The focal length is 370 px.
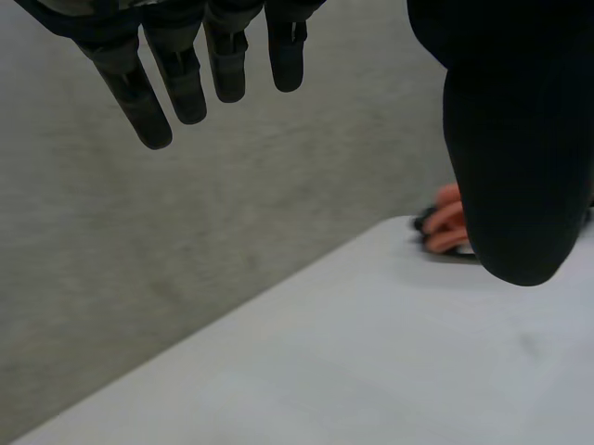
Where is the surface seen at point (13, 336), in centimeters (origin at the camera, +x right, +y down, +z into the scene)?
(-41.9, 16.3, 53.1)

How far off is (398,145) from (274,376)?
2.556ft

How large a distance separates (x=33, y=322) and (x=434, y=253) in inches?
26.28

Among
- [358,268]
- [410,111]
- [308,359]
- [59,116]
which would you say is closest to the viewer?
[308,359]

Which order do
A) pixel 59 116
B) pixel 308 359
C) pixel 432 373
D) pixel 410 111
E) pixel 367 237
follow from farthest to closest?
pixel 410 111
pixel 367 237
pixel 59 116
pixel 308 359
pixel 432 373

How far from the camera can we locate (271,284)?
31.10 inches

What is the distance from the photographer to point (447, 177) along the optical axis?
117.9 cm

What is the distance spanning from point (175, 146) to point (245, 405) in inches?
18.18

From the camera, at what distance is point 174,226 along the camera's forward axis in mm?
670

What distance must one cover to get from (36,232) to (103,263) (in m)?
0.105

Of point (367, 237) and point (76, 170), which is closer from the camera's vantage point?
point (76, 170)

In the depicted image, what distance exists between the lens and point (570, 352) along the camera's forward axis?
349 mm

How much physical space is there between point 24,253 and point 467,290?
0.649 m

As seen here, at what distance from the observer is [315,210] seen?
0.859m

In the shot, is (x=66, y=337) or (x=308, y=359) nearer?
(x=308, y=359)

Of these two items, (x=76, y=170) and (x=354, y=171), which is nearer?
(x=76, y=170)

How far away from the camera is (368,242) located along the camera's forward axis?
86.4 cm

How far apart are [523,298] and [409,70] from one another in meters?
0.824

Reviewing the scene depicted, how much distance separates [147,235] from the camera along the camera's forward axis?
0.641 metres

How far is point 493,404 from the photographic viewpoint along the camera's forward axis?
32.3 centimetres

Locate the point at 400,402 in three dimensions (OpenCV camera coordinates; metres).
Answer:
(0.101, 0.176, 0.358)

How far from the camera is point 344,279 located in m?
0.693

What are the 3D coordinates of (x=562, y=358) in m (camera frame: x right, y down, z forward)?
(0.253, 0.127, 0.345)
